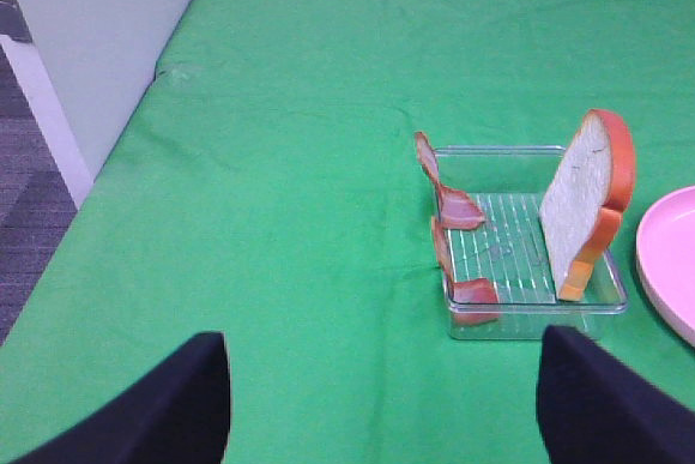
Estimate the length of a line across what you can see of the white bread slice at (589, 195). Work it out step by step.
Physical size ≈ 13.8 cm
Endpoints: (551, 272), (625, 124)
Size in pixels = √((625 − 551)² + (272 − 124)²) = 165 px
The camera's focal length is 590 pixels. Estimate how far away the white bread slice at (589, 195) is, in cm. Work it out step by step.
Distance from the camera = focal length × physical size / size in pixels = 590 × 13.8 / 165 = 49.3 cm
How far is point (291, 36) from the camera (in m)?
0.810
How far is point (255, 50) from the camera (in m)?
0.779
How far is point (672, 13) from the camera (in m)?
0.883
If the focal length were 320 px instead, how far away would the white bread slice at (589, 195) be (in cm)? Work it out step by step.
Distance from the camera = focal length × physical size / size in pixels = 320 × 13.8 / 165 = 26.8 cm
